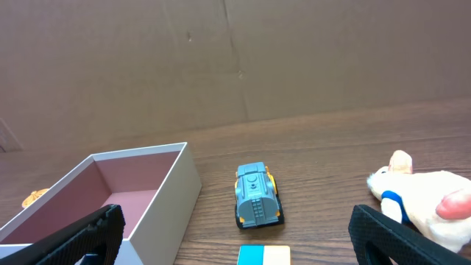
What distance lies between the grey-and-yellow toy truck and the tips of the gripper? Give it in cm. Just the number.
20.4
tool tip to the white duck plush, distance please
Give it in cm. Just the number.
24.6
